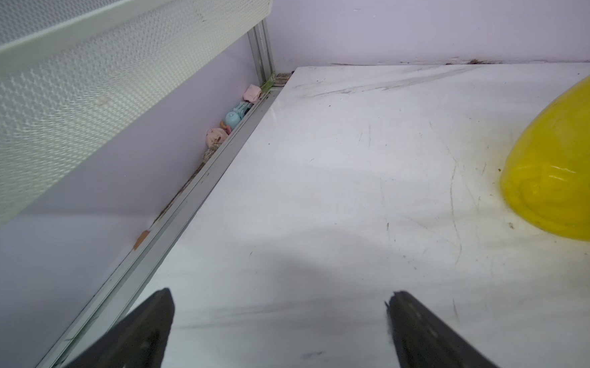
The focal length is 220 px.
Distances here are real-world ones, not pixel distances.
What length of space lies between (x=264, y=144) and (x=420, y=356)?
27.9 cm

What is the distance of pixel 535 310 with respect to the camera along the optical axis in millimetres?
160

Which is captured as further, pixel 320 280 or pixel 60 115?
pixel 320 280

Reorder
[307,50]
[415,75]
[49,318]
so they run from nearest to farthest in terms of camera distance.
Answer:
[49,318], [415,75], [307,50]

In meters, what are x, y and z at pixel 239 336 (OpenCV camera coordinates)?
(-0.043, 0.110, 0.176)

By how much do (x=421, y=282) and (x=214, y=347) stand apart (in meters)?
0.166

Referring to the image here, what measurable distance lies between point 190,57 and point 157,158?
0.187 meters

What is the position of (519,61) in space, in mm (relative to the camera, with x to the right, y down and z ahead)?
(332, -172, 342)

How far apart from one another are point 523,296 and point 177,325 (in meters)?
0.261

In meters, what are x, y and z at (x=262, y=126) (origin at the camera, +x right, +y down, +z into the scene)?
(-0.052, -0.086, 0.353)

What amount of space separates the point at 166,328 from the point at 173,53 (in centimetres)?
15.1

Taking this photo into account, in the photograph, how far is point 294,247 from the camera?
0.215 m

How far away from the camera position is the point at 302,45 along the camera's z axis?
0.432 m

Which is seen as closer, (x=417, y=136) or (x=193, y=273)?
(x=193, y=273)

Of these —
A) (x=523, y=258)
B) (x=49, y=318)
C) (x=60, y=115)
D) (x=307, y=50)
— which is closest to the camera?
(x=60, y=115)

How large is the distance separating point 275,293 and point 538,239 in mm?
214

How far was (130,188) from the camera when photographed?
276mm

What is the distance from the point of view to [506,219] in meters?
0.201

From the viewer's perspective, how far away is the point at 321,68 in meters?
0.439

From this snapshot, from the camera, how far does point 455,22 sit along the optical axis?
1.101ft

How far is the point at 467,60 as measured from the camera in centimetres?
36.3

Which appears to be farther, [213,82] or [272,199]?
[213,82]

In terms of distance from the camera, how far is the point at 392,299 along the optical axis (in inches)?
6.60
